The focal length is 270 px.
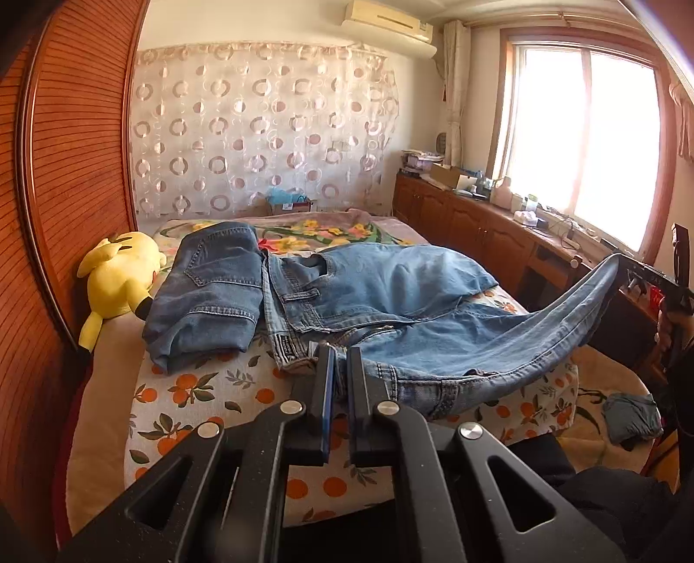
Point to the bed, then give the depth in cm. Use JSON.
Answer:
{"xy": [194, 411], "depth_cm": 22.9}

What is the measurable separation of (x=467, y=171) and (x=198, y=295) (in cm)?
213.7

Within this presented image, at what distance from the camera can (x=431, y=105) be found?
1950mm

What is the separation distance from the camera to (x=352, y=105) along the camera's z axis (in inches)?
69.69

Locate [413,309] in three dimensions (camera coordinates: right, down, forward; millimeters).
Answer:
(109, 27, 394)

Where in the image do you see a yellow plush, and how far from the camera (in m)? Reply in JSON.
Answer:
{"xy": [122, 277], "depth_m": 0.525}

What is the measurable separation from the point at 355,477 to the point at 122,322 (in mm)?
704

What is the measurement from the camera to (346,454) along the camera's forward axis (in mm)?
217

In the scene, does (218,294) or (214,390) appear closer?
(214,390)

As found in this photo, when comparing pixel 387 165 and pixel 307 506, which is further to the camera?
pixel 387 165

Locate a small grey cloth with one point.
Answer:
[632,416]

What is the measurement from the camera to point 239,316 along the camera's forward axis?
0.977ft

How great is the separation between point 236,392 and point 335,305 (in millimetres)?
176

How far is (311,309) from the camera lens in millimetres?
359

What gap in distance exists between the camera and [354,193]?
2.196 m

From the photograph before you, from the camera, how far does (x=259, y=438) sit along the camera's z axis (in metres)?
0.062

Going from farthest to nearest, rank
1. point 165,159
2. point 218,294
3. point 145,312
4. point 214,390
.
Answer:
1. point 165,159
2. point 145,312
3. point 218,294
4. point 214,390

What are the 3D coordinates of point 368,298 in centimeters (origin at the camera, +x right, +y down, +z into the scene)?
(4.0, 0.9, 39.1)

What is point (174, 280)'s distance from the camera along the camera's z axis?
0.347m

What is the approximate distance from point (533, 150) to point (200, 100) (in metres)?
2.462
